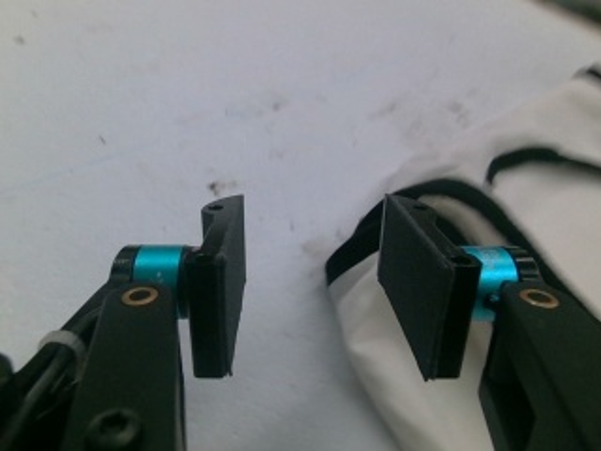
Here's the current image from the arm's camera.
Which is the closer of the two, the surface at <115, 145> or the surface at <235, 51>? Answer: The surface at <115, 145>
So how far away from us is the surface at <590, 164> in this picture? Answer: Around 26.0cm
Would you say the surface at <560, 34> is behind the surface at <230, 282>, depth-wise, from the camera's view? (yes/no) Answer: Yes
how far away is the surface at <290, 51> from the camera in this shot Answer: Around 28.0cm
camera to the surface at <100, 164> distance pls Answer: Around 17.4cm
